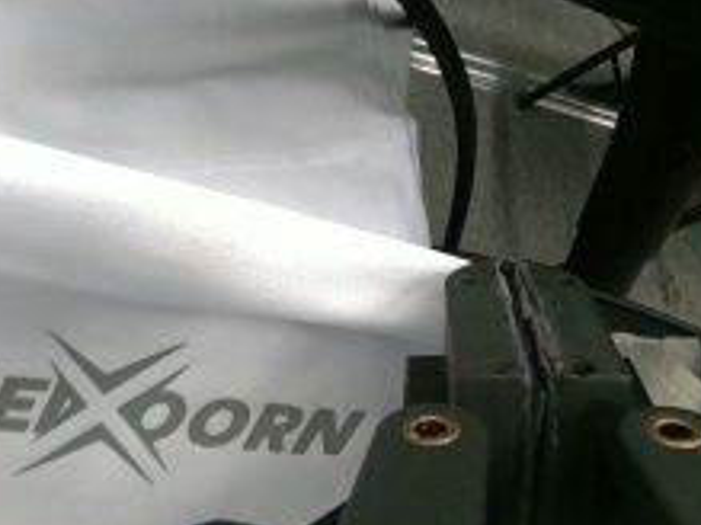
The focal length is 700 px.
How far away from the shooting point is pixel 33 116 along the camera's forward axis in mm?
209

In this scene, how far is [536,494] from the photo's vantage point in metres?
0.081

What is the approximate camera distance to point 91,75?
222 mm

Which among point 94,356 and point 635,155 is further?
point 635,155

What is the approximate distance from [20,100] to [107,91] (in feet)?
0.076

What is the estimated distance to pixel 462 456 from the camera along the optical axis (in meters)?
0.067

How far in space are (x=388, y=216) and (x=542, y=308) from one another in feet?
0.407

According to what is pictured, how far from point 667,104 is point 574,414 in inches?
13.98

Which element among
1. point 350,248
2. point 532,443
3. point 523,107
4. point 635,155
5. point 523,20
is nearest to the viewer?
point 532,443

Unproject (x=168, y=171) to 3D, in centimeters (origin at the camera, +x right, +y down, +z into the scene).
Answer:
(-5.2, -2.6, 20.9)

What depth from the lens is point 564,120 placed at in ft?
4.344

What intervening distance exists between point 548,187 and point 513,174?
0.226 ft

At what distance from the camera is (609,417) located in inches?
3.06

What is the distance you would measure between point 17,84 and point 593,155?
4.006 ft

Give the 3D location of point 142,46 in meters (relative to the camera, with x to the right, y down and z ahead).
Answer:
(-0.065, -0.069, 0.234)

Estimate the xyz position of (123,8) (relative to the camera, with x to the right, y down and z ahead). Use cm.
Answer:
(-7.4, -8.4, 24.1)

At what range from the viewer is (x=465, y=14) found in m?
1.441

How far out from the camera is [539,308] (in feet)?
0.323

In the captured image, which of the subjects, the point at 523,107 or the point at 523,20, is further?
the point at 523,20

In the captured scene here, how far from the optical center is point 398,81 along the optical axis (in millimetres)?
254

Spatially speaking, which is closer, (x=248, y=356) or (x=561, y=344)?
(x=561, y=344)

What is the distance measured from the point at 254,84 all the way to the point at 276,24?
0.033 metres

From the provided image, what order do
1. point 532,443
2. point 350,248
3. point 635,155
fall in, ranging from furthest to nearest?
point 635,155 → point 350,248 → point 532,443
